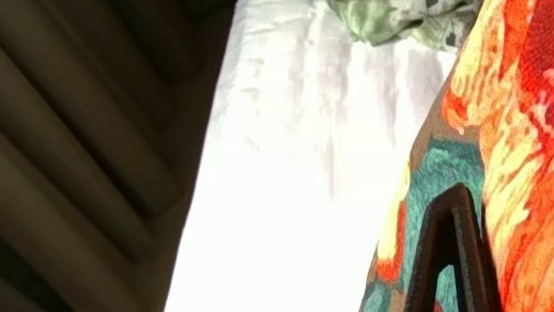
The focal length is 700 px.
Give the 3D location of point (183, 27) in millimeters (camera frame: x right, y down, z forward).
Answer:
(-249, -354, 2088)

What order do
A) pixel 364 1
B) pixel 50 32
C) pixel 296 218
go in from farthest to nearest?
1. pixel 50 32
2. pixel 364 1
3. pixel 296 218

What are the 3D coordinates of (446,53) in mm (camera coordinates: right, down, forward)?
(224, -136, 912)

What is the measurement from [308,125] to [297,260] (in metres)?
0.212

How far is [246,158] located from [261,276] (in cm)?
18.9

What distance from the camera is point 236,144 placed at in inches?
37.00

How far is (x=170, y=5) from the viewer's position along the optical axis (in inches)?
80.73

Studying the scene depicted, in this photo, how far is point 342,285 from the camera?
72.6cm

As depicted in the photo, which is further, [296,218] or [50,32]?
[50,32]

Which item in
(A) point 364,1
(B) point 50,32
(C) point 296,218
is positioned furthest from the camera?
(B) point 50,32

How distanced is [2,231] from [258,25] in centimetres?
58.3

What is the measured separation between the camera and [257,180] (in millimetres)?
881

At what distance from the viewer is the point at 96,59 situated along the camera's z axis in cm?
166.0

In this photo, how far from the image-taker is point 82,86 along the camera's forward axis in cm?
153.1

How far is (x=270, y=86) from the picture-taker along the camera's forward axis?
99.7cm

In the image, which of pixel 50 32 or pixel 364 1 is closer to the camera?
pixel 364 1

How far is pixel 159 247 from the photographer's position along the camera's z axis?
1.613m

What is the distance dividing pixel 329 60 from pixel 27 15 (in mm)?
680

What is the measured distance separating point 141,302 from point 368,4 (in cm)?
82.5

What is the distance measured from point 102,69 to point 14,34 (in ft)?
0.894

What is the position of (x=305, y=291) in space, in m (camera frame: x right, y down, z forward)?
(0.030, 0.145, 0.740)

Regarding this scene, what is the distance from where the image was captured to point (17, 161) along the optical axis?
1.323 meters
